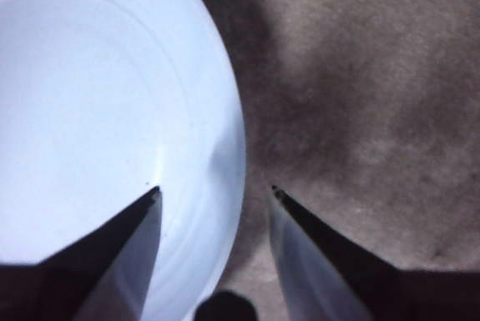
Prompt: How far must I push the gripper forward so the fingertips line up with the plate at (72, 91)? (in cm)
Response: Approximately 5.1 cm.

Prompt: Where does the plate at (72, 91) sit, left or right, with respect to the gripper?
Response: Left.

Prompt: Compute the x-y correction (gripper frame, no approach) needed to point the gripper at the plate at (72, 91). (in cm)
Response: 6.8 cm left; 2.4 cm up.

